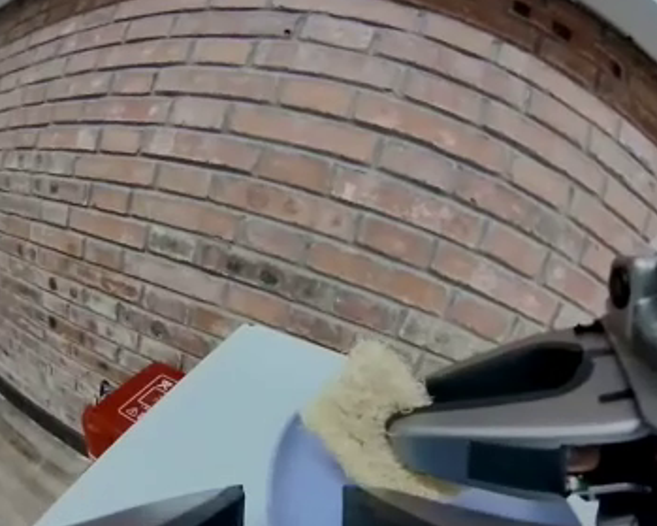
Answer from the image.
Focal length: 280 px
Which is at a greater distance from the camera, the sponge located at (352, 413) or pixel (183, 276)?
pixel (183, 276)
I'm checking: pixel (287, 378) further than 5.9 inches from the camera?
yes
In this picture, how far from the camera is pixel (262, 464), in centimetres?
~15.0 centimetres
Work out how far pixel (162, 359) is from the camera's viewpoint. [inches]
~20.6 inches
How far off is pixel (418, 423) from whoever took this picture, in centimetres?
~10.3 centimetres
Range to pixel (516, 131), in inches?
~16.2 inches
